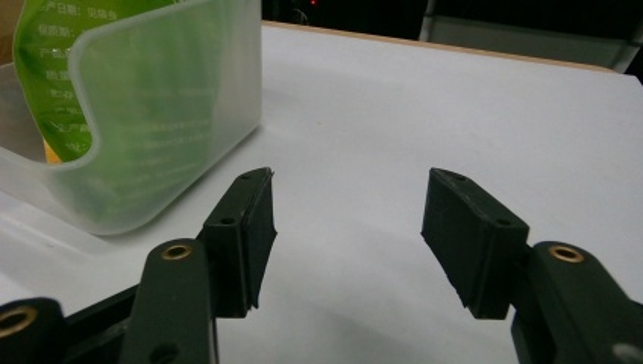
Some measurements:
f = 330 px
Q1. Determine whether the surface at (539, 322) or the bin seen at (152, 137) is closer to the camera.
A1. Closer: the surface at (539, 322)

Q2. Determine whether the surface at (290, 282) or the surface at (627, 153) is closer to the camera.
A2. Closer: the surface at (290, 282)

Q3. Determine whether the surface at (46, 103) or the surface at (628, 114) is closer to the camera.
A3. Closer: the surface at (46, 103)

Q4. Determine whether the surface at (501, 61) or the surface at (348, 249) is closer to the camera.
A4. Closer: the surface at (348, 249)

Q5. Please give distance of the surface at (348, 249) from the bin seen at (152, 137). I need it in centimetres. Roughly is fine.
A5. Approximately 10 cm.

